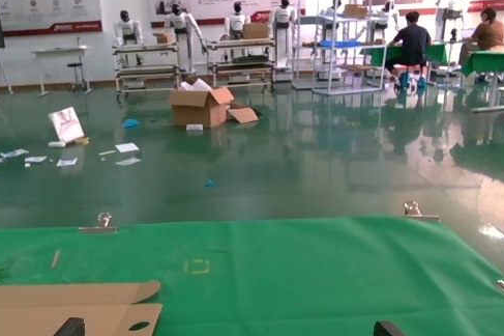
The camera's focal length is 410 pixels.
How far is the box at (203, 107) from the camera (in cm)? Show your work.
Real size ≈ 58.5 cm
Edges: (172, 109), (226, 107)
Size in pixels = √((226 − 172)² + (109 − 107)²) = 54 px
Distance = focal length × real size / size in pixels = 410 × 58.5 / 54 = 444.2 cm
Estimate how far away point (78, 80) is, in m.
6.658
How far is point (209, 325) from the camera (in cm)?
50.4
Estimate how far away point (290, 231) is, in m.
0.721
